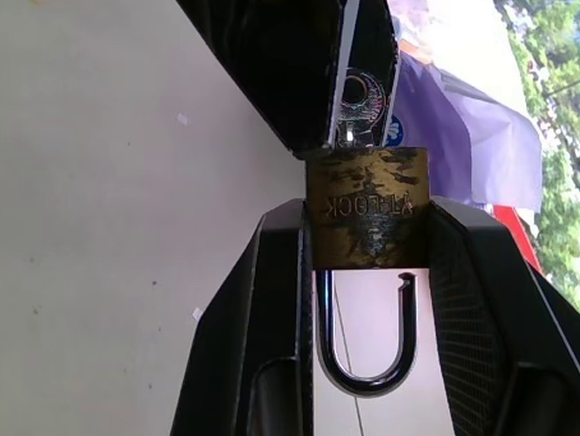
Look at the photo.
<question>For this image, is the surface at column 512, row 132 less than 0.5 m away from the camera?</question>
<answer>yes</answer>
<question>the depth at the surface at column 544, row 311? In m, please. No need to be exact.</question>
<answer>Looking through the camera, the surface at column 544, row 311 is about 0.06 m away.</answer>
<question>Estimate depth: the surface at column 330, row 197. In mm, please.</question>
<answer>The distance between the lens and the surface at column 330, row 197 is 96 mm.</answer>
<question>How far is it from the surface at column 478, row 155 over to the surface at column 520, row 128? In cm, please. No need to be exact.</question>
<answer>A string stretched from the surface at column 478, row 155 to the surface at column 520, row 128 would measure 3 cm.</answer>
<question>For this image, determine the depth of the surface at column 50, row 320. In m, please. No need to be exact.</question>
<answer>The surface at column 50, row 320 appears at a camera distance of 0.16 m.</answer>
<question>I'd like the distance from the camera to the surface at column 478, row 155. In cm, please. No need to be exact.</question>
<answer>The distance from the camera to the surface at column 478, row 155 is 29 cm.</answer>
